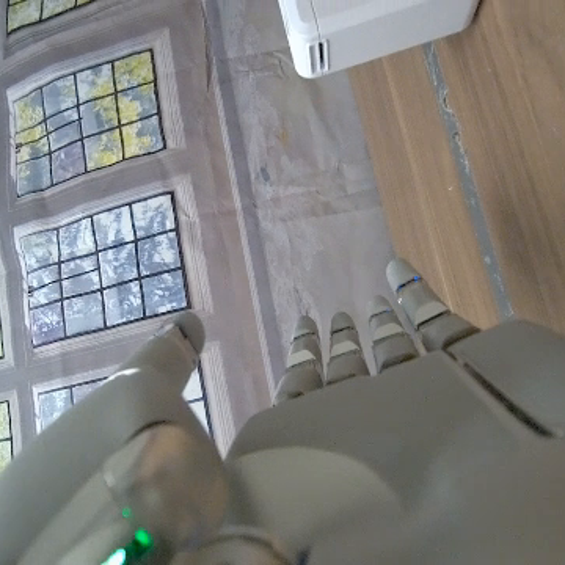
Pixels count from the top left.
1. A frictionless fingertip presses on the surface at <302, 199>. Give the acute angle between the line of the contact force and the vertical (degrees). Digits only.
86
